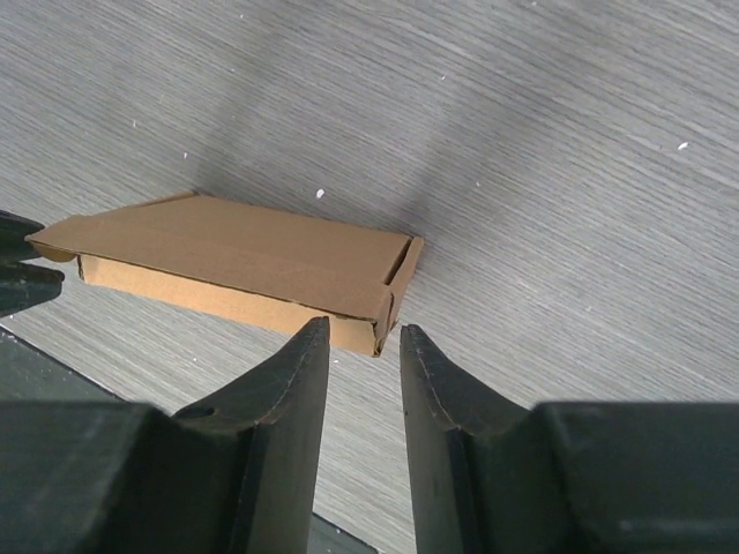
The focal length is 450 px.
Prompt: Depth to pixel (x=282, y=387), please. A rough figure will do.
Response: Around 90 mm.

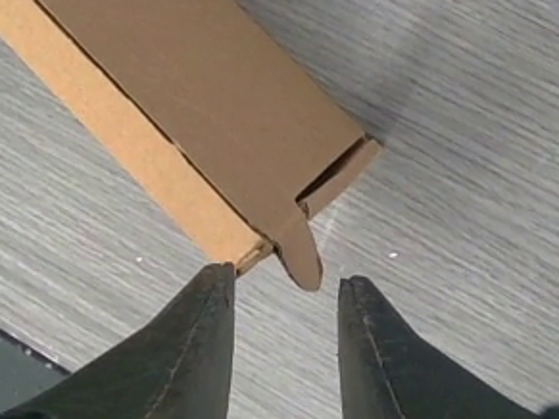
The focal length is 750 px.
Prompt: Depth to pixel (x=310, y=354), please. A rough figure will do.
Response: Around 269 mm.

